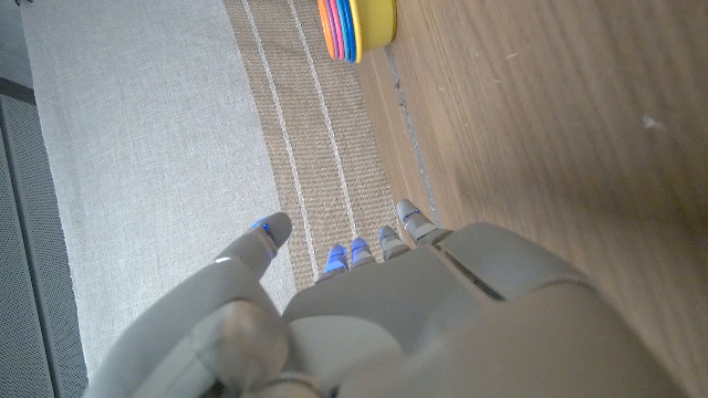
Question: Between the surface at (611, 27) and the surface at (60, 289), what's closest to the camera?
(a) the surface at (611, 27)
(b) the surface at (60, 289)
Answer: (a) the surface at (611, 27)

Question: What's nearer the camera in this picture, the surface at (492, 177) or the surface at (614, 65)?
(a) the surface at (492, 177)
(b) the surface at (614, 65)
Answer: (b) the surface at (614, 65)

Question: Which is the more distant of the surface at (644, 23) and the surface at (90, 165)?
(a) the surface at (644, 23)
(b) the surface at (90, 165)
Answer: (b) the surface at (90, 165)

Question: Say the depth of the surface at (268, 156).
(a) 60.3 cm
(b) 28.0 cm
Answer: (a) 60.3 cm

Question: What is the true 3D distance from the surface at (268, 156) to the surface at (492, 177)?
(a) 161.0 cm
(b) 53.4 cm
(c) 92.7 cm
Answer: (b) 53.4 cm

